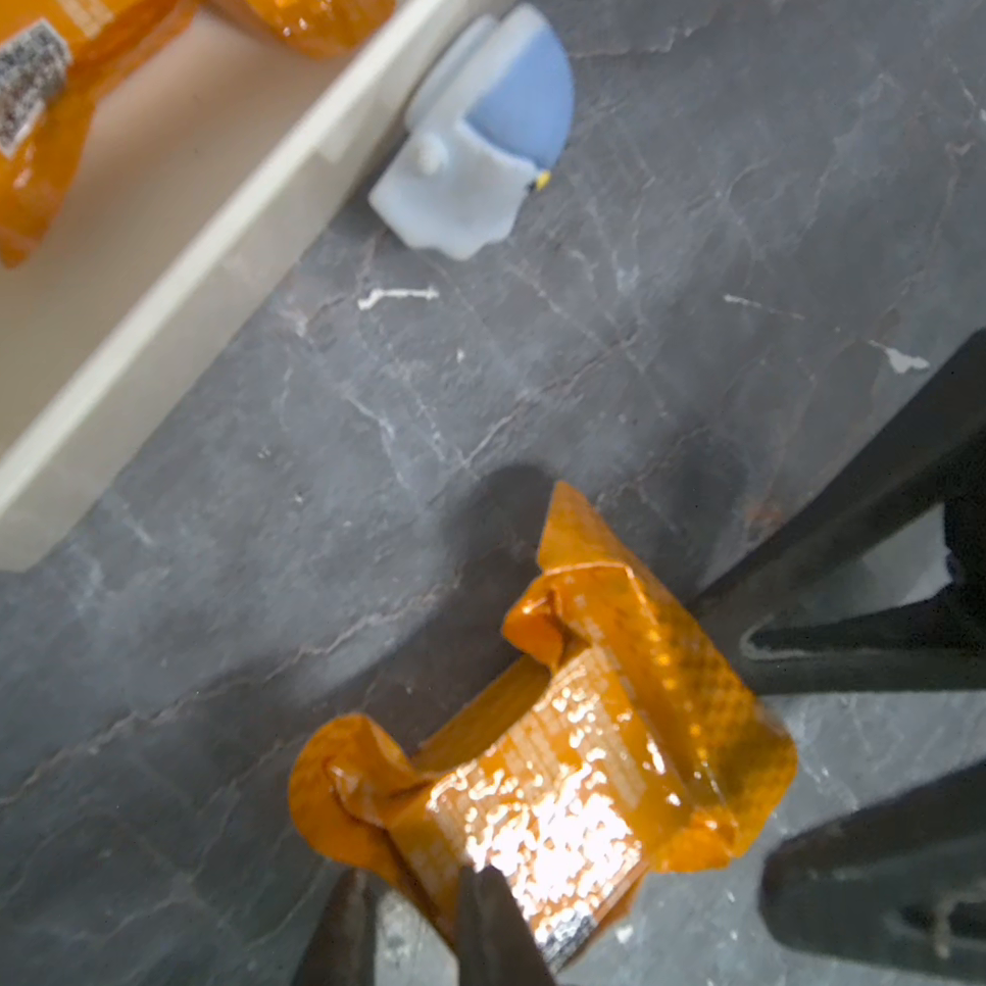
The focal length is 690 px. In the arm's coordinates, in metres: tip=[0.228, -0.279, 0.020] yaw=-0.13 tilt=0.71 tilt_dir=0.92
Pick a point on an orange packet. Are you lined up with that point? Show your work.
Orange packet: pixel (543, 836)
Spot straight below the gripper: (415, 896)
Offset right in the image ≈ 0.018 m
Offset up in the image ≈ 0.006 m
Image right, in the arm's axes = (cos(yaw), sin(yaw)) = (cos(-0.13), sin(-0.13)) = (0.992, -0.130)
Image up, in the arm's axes = (-sin(yaw), cos(yaw)) = (0.130, 0.992)
Move = offset right * image right + offset up * image up = 0.018 * (0.992, -0.130) + 0.006 * (0.130, 0.992) = (0.019, 0.004) m
Goal = tip + move = (0.228, -0.279) + (0.019, 0.004) = (0.247, -0.275) m
Distance to move = sqrt(0.019^2 + 0.004^2) = 0.019 m
Lined up (within 0.02 m)? 0.019 < 0.02, so yes
